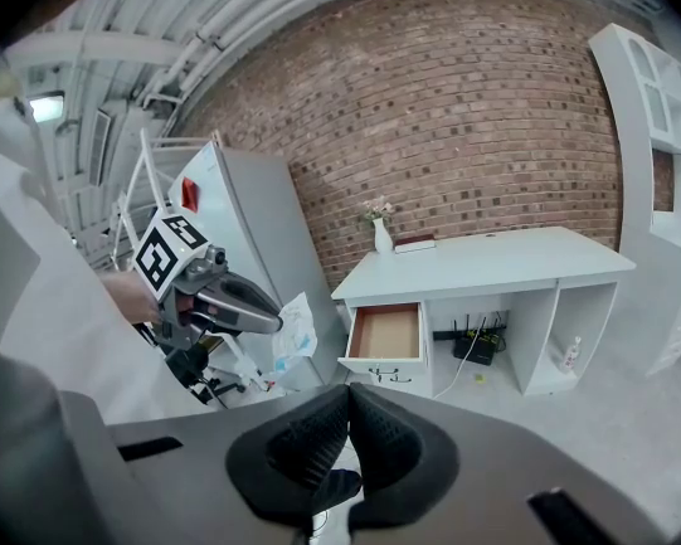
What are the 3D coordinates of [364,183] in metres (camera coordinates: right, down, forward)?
(0.152, -0.578, 1.172)

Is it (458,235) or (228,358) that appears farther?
(228,358)

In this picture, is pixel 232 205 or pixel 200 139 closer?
pixel 232 205

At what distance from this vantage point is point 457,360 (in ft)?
3.715

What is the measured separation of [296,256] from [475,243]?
105.4 cm

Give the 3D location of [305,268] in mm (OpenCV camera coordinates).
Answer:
(-237, -26, 1269)

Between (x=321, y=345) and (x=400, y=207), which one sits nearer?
(x=400, y=207)

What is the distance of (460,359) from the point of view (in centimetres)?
113.4

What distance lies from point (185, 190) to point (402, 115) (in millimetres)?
1288

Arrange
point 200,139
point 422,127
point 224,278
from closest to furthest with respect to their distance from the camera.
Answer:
point 224,278 < point 422,127 < point 200,139

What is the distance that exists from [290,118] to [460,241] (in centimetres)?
139.9

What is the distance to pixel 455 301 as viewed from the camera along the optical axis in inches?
45.38

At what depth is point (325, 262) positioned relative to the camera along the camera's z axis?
1.501 meters

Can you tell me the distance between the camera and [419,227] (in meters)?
1.158

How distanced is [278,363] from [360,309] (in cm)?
76.1

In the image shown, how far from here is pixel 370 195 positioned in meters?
1.191

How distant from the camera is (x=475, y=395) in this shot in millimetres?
854

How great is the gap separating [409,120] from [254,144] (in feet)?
3.758

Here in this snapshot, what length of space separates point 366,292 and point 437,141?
97.8 centimetres

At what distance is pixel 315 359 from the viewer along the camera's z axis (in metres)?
1.197

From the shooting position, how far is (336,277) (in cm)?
152.1

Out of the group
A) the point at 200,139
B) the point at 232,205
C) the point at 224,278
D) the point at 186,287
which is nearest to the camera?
the point at 186,287

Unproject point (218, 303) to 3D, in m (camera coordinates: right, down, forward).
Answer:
(-0.139, 0.034, 0.194)
